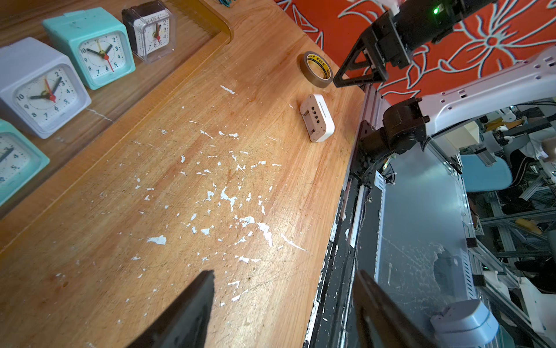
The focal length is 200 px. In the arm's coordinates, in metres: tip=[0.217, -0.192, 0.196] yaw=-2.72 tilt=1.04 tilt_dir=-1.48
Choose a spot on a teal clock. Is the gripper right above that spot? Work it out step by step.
Teal clock: at (87, 34)
Where the gripper would land: (208, 278)
Error right in the picture ≈ -0.168 m
Error up in the picture ≈ 0.202 m
Picture right, in the arm's axes = (cos(yaw), sin(yaw)) = (cos(-2.72), sin(-2.72)) = (-0.912, -0.409)
Picture up, in the arm's axes = (-sin(yaw), cos(yaw)) = (0.409, -0.912)
Move = error right · picture right + error up · picture up = -0.168 · (-0.912, -0.409) + 0.202 · (0.409, -0.912) = (0.236, -0.116) m
Target = tip + move = (0.217, -0.192) + (0.236, -0.116) = (0.453, -0.308) m
Length of the move = √(0.236² + (-0.116)²) = 0.263 m
Lined up (within 0.02 m)? 0.263 ≥ 0.02, so no
